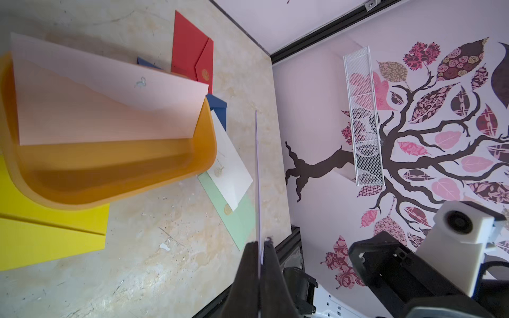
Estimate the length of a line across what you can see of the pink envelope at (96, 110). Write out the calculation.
Actual size ≈ 11.3 cm
Opposite edges: (89, 141), (110, 58)
Size in pixels = √((110 − 89)² + (141 − 58)²) = 86 px
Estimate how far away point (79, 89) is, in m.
0.196
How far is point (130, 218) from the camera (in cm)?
27.5
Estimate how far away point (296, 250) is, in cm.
72.2
